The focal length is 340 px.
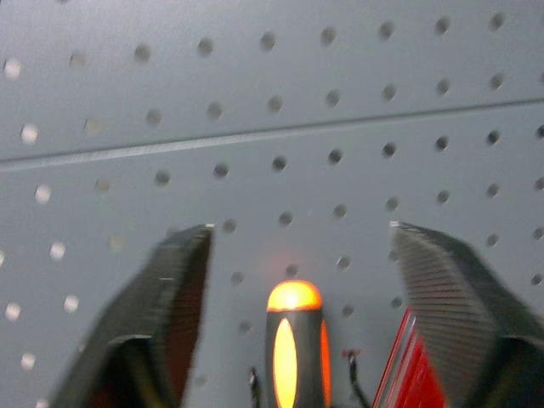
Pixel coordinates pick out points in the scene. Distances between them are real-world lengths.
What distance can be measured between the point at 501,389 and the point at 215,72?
5.52 inches

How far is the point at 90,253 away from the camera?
149 millimetres

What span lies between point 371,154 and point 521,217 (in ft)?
0.276

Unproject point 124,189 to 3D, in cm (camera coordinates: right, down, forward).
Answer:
(-6.4, -0.8, 14.5)

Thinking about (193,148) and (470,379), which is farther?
(193,148)

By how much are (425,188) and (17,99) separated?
0.601ft

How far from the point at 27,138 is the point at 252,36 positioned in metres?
0.105

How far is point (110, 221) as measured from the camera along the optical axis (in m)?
0.147

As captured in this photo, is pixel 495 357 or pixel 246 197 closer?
pixel 495 357

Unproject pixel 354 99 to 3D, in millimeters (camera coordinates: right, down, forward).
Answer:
(38, -49, 149)

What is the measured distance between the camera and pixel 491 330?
0.197 ft

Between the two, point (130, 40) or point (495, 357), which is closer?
point (495, 357)

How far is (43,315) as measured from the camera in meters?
0.151

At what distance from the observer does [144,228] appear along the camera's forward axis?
14.9 centimetres

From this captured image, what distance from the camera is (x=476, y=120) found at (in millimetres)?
154

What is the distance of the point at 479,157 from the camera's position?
0.511ft

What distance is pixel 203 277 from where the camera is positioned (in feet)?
0.286
